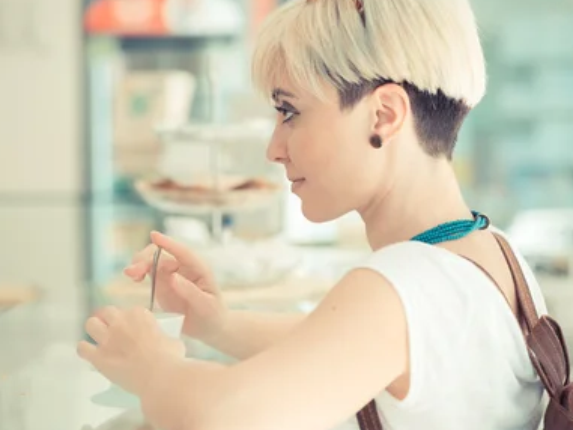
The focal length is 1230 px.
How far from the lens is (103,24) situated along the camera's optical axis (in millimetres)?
5815

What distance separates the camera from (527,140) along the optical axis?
21.5 feet

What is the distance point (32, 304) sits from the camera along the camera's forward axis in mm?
2124

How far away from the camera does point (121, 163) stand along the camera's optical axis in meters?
5.82

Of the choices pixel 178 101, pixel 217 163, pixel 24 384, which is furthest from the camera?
pixel 178 101

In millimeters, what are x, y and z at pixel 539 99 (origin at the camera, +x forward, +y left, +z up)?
(6522, -1333, 608)

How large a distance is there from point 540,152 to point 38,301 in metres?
4.74

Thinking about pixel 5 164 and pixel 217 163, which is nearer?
pixel 217 163

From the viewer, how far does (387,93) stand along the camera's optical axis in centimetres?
108

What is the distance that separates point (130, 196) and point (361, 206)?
4809 mm

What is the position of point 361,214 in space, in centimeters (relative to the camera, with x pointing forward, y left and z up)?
(116, -7, 0)

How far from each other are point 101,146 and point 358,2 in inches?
196

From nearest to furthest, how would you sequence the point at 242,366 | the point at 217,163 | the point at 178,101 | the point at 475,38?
1. the point at 242,366
2. the point at 475,38
3. the point at 217,163
4. the point at 178,101

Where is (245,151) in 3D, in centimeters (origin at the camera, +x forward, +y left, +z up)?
(268, 9, 14)

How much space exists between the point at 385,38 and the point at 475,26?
0.10 meters

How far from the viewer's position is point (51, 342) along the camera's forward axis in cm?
170

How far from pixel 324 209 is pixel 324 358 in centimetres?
23

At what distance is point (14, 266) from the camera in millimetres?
5924

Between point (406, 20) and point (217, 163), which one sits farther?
point (217, 163)

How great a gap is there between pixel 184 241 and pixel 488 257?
1.07 m

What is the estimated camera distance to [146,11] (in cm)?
580

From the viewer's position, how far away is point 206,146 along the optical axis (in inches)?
89.8

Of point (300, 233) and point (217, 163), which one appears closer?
point (217, 163)
